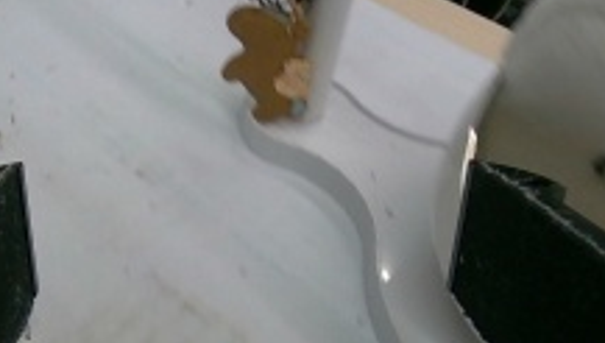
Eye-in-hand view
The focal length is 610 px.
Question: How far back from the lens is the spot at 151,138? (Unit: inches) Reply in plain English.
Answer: Looking through the camera, the spot at 151,138 is about 11.4 inches away.

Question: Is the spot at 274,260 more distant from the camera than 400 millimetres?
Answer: No

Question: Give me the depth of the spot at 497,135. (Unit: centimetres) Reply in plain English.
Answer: The depth of the spot at 497,135 is 19.7 centimetres.

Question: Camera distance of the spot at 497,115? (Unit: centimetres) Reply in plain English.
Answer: The camera is separated from the spot at 497,115 by 19.7 centimetres.

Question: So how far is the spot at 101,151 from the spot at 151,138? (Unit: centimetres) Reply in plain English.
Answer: The segment joining the spot at 101,151 and the spot at 151,138 has a length of 2.5 centimetres.

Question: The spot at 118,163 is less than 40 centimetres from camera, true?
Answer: Yes

